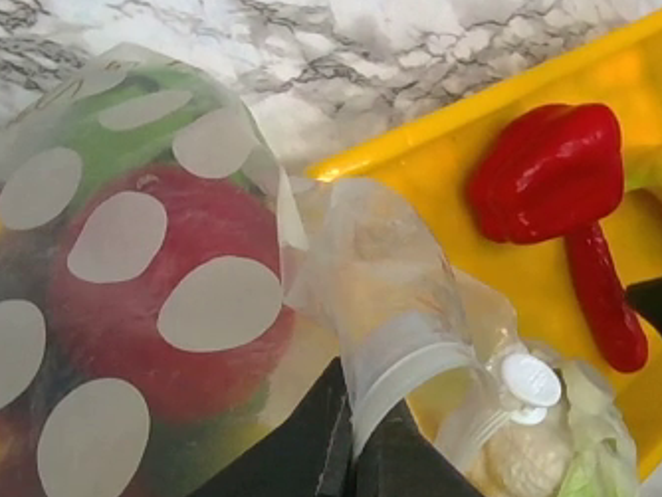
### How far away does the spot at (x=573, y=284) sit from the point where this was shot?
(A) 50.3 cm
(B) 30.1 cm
A

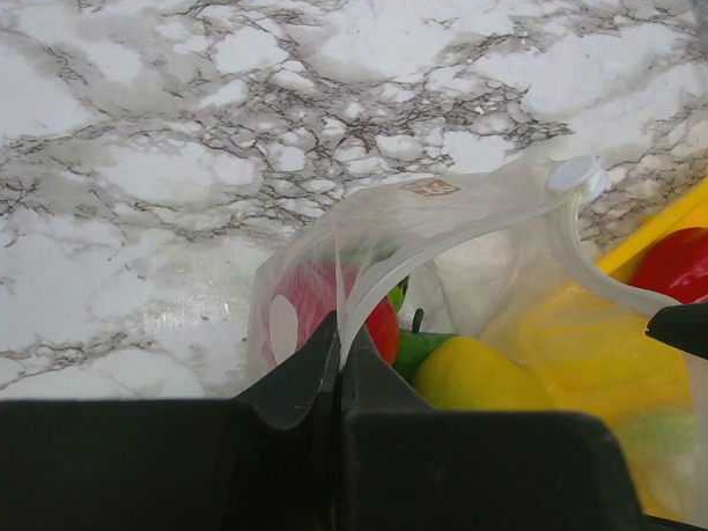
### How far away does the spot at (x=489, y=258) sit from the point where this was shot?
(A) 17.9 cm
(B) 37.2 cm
B

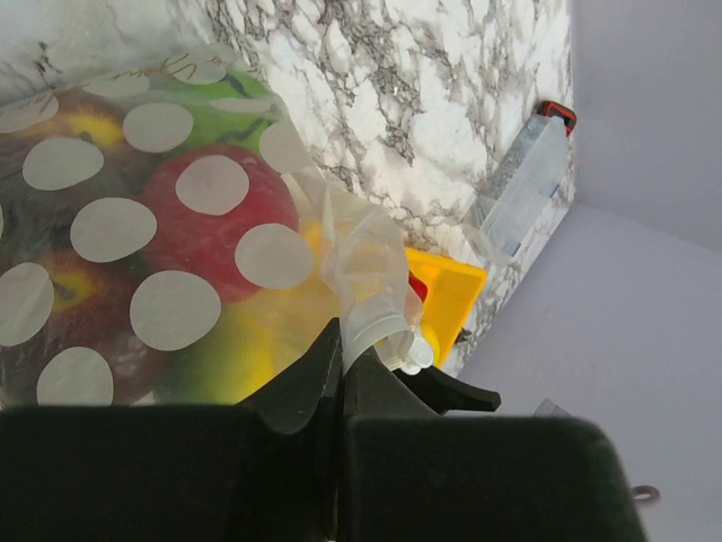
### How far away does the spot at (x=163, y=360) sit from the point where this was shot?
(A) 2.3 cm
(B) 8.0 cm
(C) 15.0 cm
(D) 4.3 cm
C

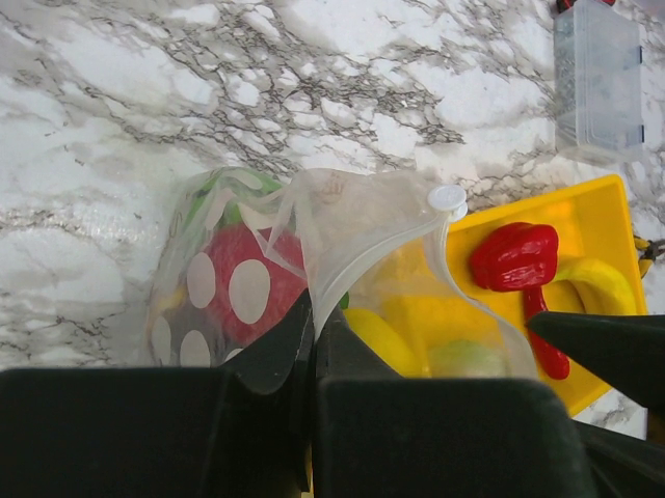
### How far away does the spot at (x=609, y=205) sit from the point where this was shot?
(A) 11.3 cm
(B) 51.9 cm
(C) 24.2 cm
B

